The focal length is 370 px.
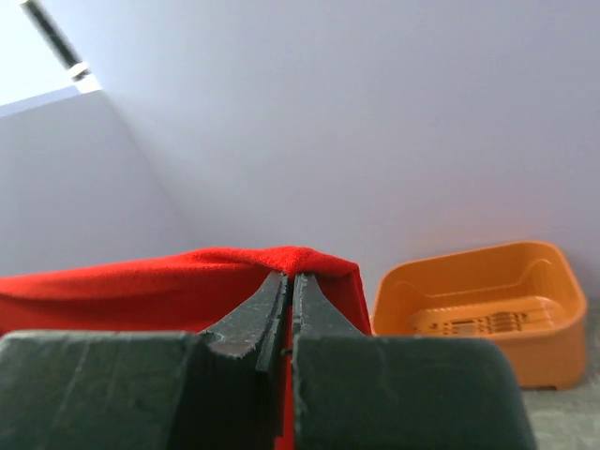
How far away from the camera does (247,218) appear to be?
1.08 metres

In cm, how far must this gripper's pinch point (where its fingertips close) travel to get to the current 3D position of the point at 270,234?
93.4

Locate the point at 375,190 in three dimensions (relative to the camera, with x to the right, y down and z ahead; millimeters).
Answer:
(161, -77, 872)

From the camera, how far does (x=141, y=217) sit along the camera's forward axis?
1.06 m

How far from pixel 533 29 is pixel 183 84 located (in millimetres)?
759

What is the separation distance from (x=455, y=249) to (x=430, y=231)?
73mm

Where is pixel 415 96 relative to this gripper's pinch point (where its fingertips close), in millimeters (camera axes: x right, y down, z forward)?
(221, -271, 581)

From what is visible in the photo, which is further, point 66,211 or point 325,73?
point 66,211

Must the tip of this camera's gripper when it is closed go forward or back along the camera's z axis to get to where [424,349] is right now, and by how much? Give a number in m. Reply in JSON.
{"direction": "back", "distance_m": 0.116}

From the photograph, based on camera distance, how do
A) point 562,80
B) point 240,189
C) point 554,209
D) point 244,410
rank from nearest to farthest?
point 244,410, point 562,80, point 554,209, point 240,189

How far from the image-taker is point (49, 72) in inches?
41.44

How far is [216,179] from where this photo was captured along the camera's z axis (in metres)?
1.05

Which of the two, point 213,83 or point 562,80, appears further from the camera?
point 213,83

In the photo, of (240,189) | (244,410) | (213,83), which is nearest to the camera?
(244,410)

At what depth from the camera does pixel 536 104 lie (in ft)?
2.16

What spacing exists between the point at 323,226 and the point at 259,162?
238 mm

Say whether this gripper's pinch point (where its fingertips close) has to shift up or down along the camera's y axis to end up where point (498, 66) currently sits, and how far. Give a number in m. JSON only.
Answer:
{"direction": "up", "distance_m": 0.299}

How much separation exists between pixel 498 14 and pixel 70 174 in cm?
98.7

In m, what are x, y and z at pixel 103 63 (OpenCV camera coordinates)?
(-0.551, -0.433, 0.988)

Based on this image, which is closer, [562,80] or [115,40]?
[562,80]

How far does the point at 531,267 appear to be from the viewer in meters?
0.81

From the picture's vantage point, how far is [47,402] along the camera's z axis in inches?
1.19

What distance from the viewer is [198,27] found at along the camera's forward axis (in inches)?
32.65

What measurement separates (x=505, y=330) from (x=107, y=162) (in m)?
1.07

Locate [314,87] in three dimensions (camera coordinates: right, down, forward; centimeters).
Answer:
(1.6, -29.4, 79.9)

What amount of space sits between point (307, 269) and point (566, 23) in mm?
700

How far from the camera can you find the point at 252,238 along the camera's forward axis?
3.653 ft
